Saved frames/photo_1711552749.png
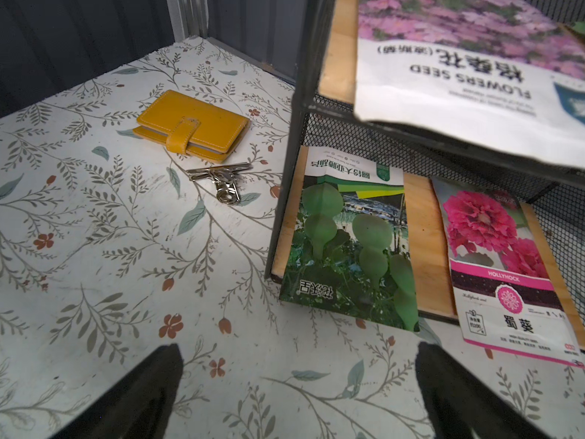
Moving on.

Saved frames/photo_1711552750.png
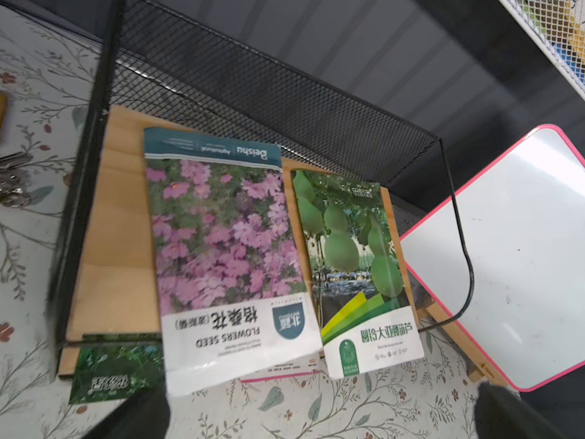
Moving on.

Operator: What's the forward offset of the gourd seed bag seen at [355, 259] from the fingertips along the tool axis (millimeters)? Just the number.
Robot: 200
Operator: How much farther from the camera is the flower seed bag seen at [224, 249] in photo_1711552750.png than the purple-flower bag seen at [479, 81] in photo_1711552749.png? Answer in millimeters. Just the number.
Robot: 148
